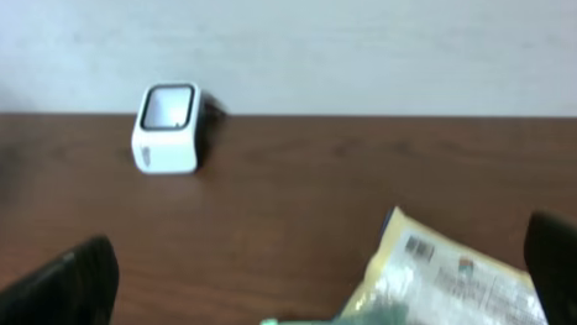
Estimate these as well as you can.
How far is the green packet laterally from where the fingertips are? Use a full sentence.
Taken left-right from the claw, the green packet is located 2.6 in right.
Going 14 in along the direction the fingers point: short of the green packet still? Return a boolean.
False
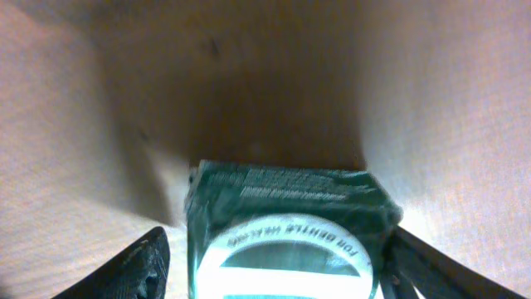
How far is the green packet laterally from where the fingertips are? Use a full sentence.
Taken left-right from the claw, the green packet is located 0.3 in right.
